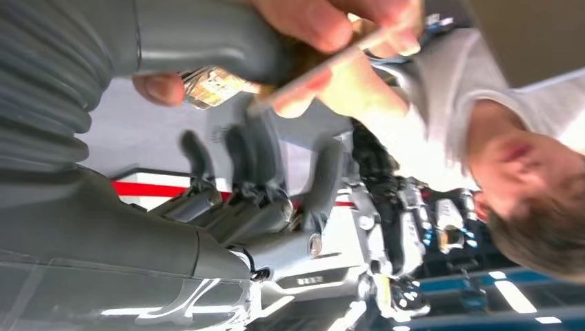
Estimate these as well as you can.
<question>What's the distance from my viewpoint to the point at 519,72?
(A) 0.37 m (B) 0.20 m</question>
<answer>(B)</answer>
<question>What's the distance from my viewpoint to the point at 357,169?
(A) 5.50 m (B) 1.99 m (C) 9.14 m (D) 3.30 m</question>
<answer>(B)</answer>
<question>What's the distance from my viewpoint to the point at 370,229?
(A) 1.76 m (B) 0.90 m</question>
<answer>(A)</answer>
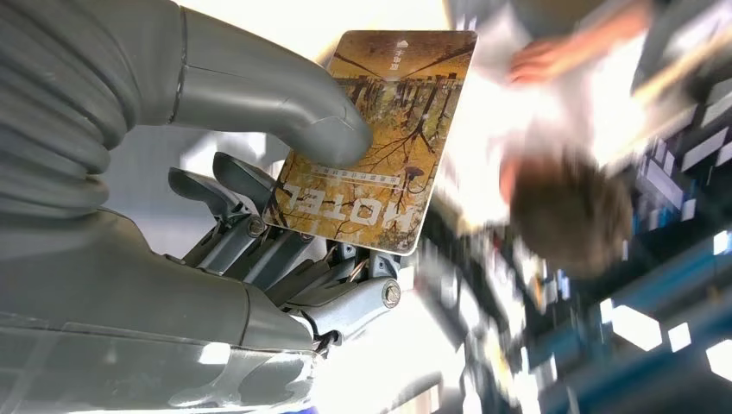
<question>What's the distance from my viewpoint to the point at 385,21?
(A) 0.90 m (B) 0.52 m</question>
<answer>(B)</answer>
